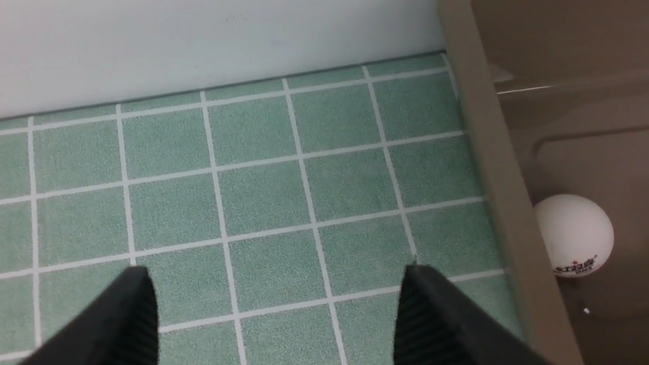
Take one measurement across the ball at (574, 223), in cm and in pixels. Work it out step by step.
True size ≈ 3.9 cm
Edge pixels: (565, 194), (590, 273)
Size in the image = √((590 − 565)² + (273 − 194)²) = 83 px
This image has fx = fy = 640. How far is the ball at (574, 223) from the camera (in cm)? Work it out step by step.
Distance from the camera = focal length × true size ÷ size in the image = 640 × 3.9 ÷ 83 = 30.1 cm
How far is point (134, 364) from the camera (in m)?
0.10
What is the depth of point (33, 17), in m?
0.29
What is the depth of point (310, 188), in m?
0.35
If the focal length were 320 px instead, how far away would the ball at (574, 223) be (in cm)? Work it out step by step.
Distance from the camera = focal length × true size ÷ size in the image = 320 × 3.9 ÷ 83 = 15.0 cm
